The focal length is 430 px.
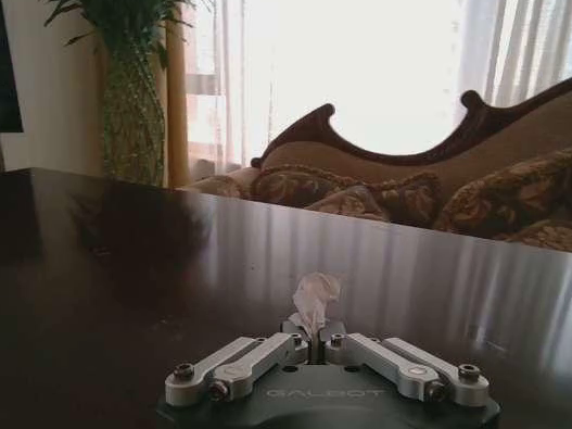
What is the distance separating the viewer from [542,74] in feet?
6.364

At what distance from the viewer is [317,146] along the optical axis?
178.9 centimetres

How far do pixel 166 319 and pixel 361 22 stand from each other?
2.220m

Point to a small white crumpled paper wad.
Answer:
(317,292)

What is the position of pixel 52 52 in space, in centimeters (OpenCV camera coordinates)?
(-134.1, -93.0, 247.2)

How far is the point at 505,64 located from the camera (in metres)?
1.990

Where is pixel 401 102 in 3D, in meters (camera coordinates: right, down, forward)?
(0.595, -0.576, 2.204)

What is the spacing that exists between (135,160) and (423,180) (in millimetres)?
1436

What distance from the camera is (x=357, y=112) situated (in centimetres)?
230.4

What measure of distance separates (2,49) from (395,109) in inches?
75.07

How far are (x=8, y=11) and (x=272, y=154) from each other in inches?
63.63

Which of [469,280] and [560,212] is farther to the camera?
[560,212]

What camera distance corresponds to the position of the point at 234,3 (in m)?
2.443

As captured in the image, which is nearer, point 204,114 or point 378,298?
point 378,298

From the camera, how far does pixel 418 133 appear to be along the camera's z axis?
7.237ft

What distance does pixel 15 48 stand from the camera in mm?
2280

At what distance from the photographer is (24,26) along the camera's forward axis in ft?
7.547

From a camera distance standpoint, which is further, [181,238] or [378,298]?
[181,238]
